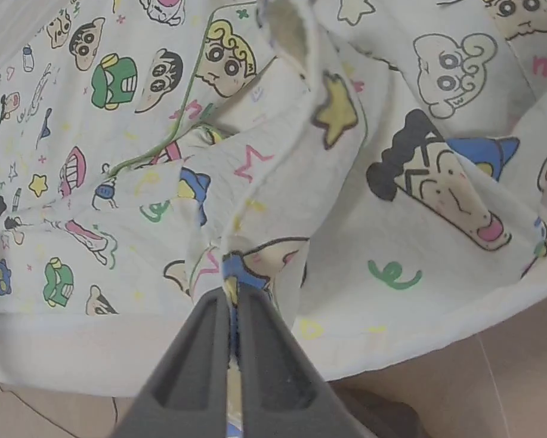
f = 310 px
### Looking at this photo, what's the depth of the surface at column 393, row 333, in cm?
16.0 cm, roughly.

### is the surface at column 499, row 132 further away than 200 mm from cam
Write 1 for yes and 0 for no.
0

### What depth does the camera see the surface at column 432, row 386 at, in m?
Estimated at 0.529 m.

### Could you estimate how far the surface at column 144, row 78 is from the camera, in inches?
Around 8.0 in.

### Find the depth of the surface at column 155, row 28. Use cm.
That's 19.7 cm.

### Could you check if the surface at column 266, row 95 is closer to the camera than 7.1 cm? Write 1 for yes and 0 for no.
0

